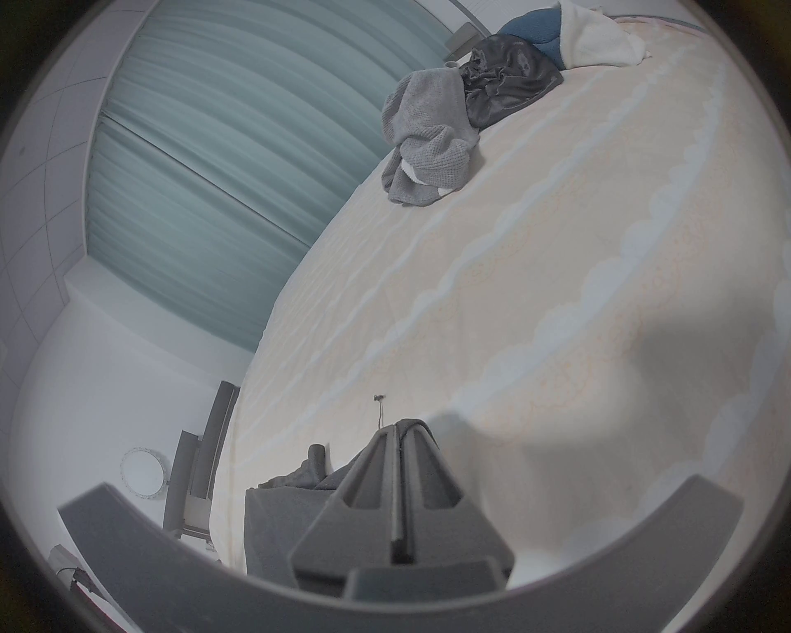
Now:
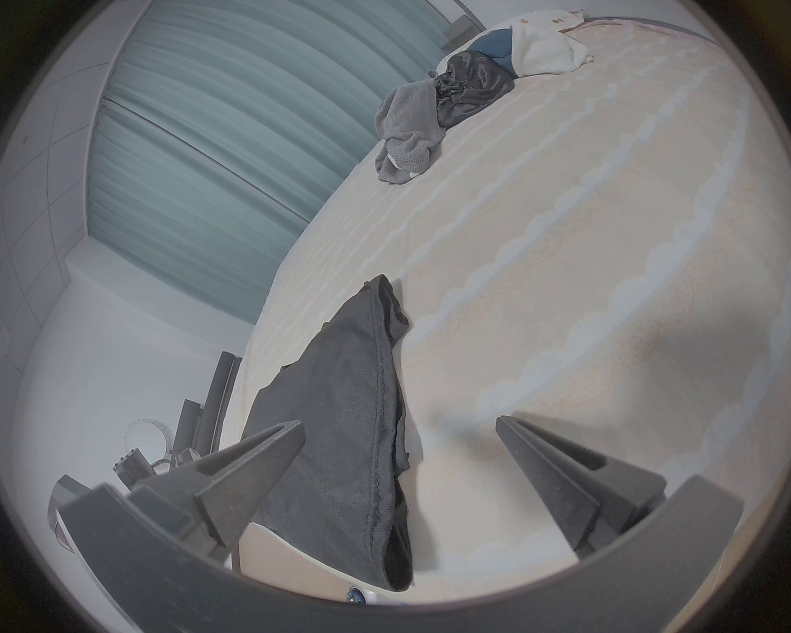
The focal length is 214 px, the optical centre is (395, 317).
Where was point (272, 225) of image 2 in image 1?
[271, 250]
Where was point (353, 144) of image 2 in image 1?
[355, 164]
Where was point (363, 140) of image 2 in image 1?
[366, 160]
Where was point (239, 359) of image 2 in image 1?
[237, 388]
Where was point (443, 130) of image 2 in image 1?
[476, 131]
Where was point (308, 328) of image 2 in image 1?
[293, 420]
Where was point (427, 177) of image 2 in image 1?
[471, 196]
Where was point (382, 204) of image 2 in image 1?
[396, 235]
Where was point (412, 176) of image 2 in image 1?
[442, 193]
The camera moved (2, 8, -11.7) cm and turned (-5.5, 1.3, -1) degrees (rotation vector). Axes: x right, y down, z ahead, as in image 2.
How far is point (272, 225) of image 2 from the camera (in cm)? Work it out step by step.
Match in image 1: (271, 250)
Lens distortion: too large to triangulate
Depth ≈ 146.8 cm
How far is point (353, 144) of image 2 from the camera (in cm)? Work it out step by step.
Match in image 1: (355, 164)
Lens distortion: too large to triangulate
Depth ≈ 113.3 cm
